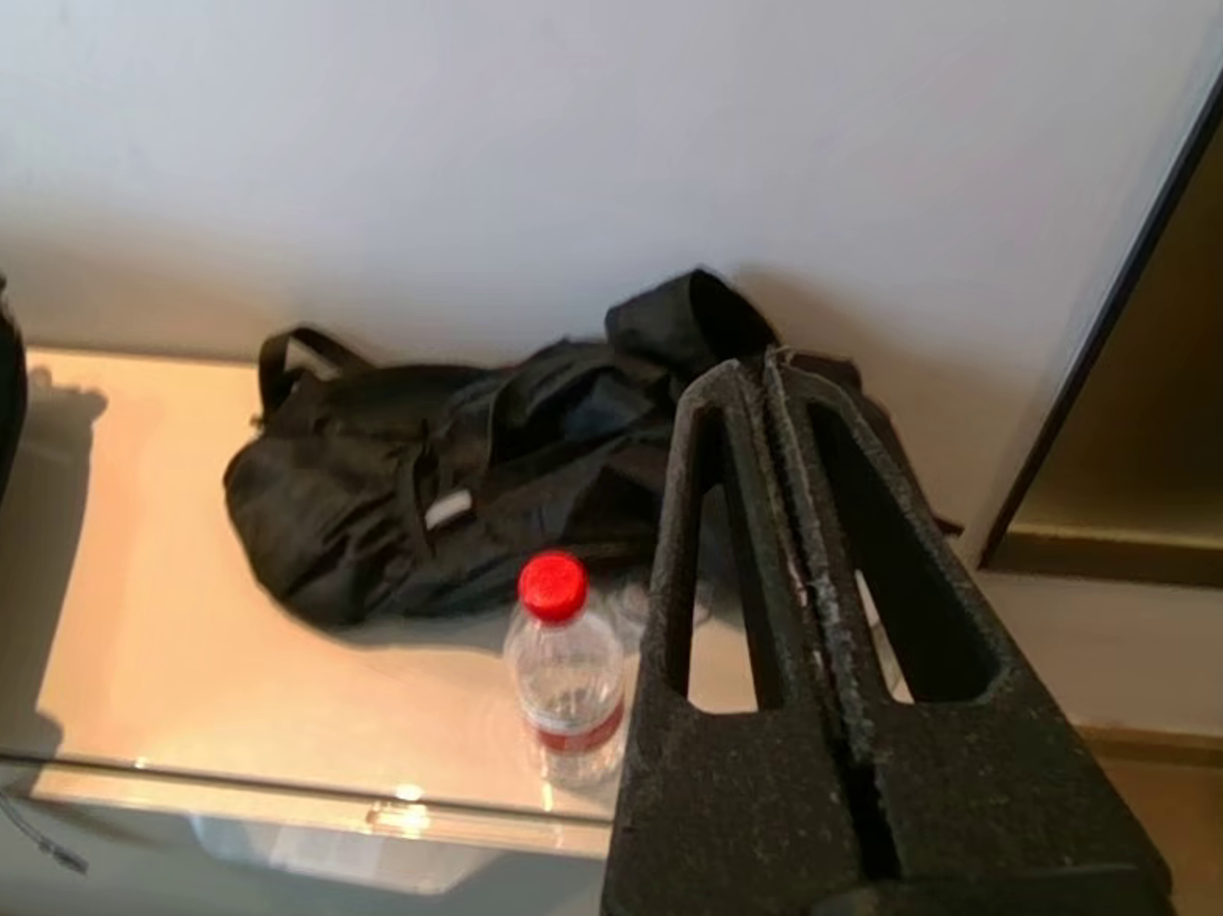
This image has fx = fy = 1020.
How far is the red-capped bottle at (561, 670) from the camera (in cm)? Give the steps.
Physical size: about 6.0 cm
Edges: (515, 684), (622, 652)
Size in pixels = sqrt((622 - 515)^2 + (684 - 652)^2) = 112 px
Distance = focal length * physical size / size in pixels = 1020 * 6.0 / 112 = 54.6 cm
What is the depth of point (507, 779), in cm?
66.5
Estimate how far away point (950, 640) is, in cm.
9.5
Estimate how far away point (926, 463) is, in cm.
89.6
